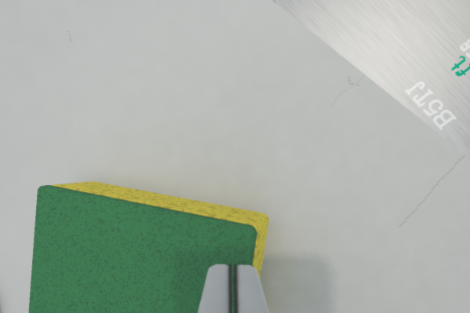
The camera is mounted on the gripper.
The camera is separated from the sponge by 15.0 centimetres.
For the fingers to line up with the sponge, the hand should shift 4.3 centimetres left.
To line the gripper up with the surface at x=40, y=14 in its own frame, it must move 6.7 centimetres up.
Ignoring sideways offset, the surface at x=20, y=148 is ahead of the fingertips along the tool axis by 12.7 centimetres.
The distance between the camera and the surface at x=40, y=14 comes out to 20.3 centimetres.
